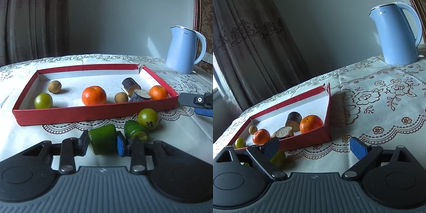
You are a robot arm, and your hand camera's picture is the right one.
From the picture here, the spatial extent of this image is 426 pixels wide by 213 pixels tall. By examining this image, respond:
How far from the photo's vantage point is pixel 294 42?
1.224 m

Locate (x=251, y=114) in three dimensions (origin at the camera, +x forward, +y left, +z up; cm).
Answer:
(57.4, 35.7, -3.9)

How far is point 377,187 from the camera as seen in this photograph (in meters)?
0.043

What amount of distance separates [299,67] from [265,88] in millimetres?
521

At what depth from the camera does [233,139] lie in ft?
1.027

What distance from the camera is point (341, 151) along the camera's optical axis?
17.1 centimetres

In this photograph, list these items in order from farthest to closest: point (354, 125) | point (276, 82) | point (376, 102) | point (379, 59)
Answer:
point (276, 82), point (379, 59), point (376, 102), point (354, 125)

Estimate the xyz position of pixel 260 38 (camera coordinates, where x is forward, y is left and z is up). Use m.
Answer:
(0.874, 0.514, 0.608)

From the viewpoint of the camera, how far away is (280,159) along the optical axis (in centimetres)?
18.1

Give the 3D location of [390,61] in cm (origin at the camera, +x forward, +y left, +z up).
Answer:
(38.3, -26.8, 16.9)

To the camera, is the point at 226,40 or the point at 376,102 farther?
the point at 226,40

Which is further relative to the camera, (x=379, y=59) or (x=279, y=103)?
(x=379, y=59)

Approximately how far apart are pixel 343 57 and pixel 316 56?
287mm

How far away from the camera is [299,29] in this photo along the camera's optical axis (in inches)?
43.43

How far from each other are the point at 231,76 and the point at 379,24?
0.943 metres

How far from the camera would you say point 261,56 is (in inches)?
35.48

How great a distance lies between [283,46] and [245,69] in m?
0.529

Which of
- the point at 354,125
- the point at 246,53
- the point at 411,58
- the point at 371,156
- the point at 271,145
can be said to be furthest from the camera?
the point at 246,53

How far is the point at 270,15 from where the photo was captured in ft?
3.293

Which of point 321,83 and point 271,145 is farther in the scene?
point 321,83

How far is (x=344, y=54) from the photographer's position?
1056 mm

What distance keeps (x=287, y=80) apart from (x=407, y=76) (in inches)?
41.89
